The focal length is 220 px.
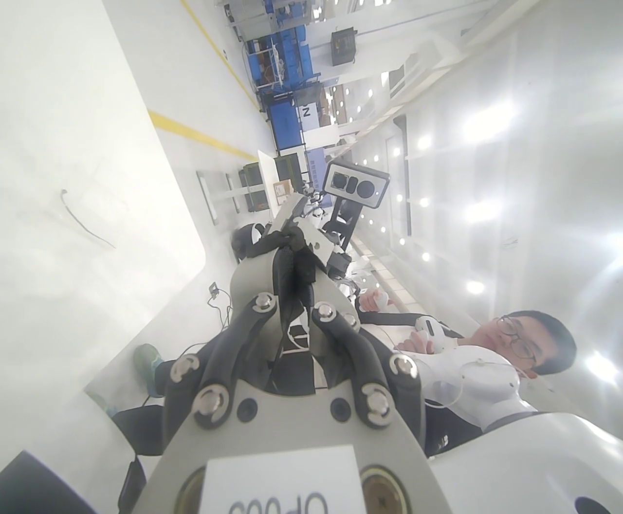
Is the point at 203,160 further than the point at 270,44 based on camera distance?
No

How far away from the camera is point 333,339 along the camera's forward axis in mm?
83

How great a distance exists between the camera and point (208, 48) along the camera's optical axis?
2.687 m

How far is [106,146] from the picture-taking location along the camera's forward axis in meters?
0.356

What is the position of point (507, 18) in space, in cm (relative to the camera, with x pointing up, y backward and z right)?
(358.9, -327.7, 314.7)

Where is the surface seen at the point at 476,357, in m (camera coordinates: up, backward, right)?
(-0.208, -0.443, 0.361)

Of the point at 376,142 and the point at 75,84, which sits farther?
the point at 376,142

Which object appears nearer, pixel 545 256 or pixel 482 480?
pixel 482 480

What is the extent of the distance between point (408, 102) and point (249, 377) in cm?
688.1

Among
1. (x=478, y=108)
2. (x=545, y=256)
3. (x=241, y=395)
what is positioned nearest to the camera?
(x=241, y=395)

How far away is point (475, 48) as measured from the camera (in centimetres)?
381.9

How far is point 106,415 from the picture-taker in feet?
1.919

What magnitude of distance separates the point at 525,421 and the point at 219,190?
8.057 ft

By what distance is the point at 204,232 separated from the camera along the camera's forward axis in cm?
184.9

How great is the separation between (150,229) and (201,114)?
7.731ft

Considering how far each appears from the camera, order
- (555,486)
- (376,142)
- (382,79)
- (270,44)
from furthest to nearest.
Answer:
(376,142), (382,79), (270,44), (555,486)

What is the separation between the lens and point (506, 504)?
0.770 ft

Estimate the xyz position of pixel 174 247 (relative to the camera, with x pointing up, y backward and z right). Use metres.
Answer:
(0.017, -0.477, -0.274)

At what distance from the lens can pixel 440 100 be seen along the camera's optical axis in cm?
446.5

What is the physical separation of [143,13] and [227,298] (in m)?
2.260

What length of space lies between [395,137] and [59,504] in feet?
23.645

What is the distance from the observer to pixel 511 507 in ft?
0.758

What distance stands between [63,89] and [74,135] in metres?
0.062
